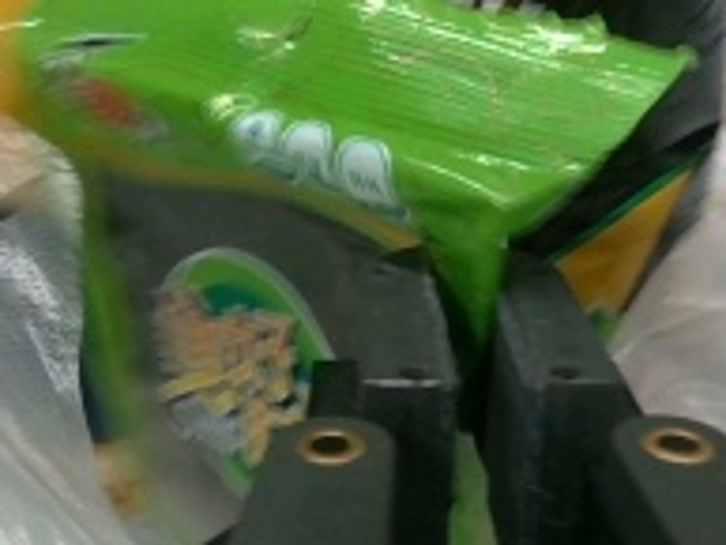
[INFO] d(the spot at x=148, y=223, the spot at x=80, y=125) (m): 0.02
[INFO] the spot at x=24, y=234 to the spot at x=118, y=114 straight line (m): 0.04
[INFO] point-to-point distance the spot at x=724, y=513–the spot at x=95, y=65 (m): 0.11
